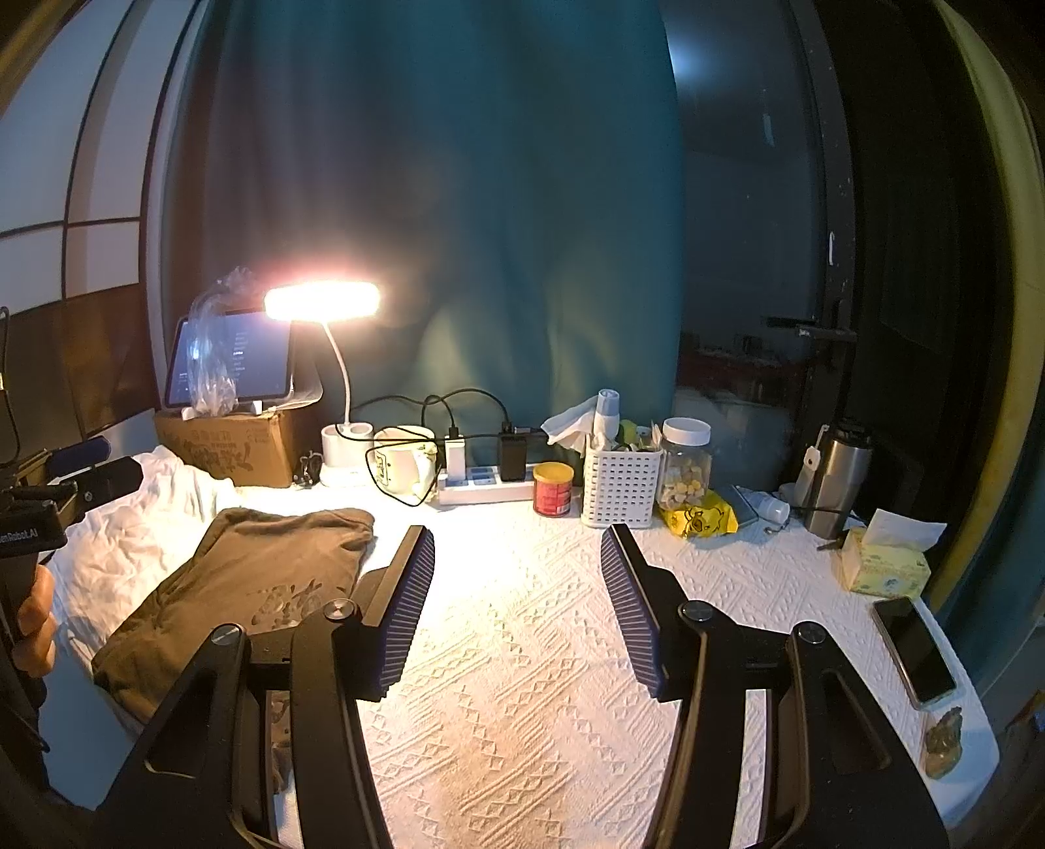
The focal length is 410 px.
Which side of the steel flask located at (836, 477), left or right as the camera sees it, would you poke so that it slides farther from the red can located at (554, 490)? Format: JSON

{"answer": "left"}

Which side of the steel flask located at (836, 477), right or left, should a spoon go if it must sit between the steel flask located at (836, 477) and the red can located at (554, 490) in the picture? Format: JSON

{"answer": "left"}

